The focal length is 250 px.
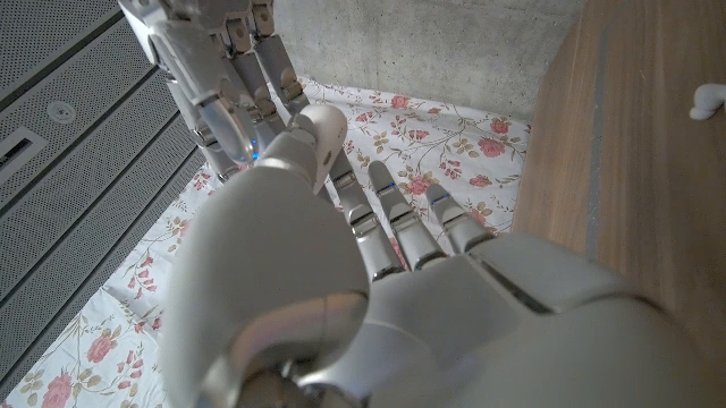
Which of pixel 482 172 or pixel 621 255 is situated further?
pixel 482 172

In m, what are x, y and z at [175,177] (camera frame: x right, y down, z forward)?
(-1.017, -0.167, 1.409)

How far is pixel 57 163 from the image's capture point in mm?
967

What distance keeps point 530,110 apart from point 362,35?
0.58 metres

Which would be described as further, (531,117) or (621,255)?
(531,117)

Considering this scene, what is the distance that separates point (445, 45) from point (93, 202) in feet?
4.98

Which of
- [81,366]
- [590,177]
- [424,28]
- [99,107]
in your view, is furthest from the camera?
[99,107]

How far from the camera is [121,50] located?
3.432 feet

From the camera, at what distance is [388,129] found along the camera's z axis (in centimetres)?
75.9

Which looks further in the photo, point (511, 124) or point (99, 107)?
point (99, 107)

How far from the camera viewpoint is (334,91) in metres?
0.90

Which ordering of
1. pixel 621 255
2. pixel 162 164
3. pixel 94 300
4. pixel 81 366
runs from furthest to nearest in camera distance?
pixel 162 164, pixel 94 300, pixel 81 366, pixel 621 255

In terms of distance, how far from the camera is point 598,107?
0.35 metres

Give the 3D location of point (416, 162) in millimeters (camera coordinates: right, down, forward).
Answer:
(165, -121, 702)

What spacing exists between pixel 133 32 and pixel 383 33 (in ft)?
3.53

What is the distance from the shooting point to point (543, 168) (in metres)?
0.47

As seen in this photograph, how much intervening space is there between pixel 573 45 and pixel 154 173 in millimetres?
1699

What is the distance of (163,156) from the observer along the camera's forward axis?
4.330 ft

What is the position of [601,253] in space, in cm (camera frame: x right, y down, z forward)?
(24.0, 3.9, 24.8)

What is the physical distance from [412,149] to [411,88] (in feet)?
1.06

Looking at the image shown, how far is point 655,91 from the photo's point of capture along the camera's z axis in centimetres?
25.1

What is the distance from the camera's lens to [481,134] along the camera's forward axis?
2.283 feet

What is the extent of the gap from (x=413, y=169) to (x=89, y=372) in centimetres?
83.9
